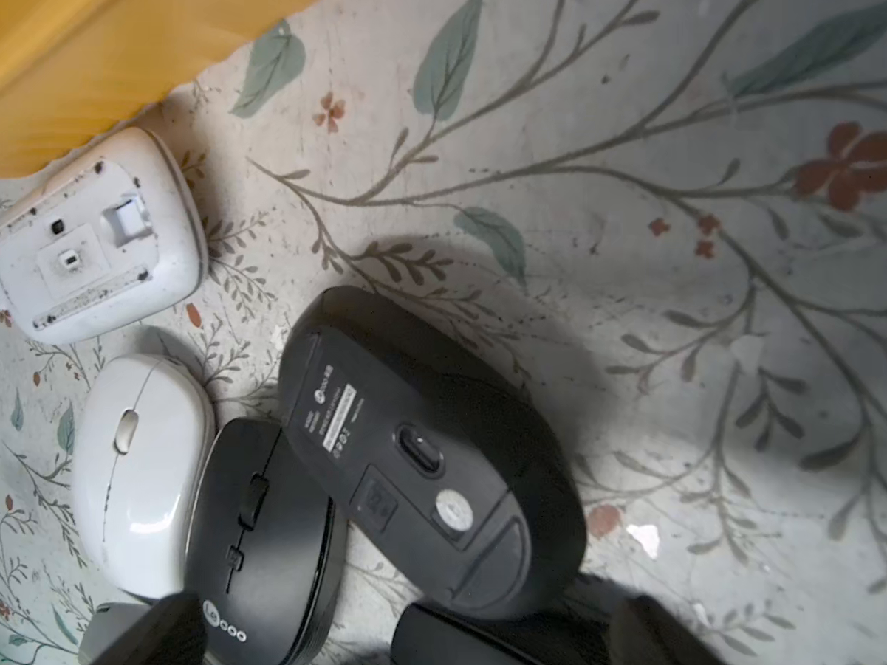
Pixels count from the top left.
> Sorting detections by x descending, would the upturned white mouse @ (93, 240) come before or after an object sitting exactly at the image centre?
after
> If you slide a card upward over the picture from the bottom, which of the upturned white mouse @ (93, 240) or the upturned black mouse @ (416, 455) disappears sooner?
the upturned black mouse
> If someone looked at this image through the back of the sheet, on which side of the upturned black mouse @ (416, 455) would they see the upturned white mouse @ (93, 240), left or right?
right
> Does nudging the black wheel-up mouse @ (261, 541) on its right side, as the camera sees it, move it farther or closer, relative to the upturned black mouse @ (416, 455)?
farther
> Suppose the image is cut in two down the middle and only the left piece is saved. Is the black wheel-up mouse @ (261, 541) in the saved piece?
yes
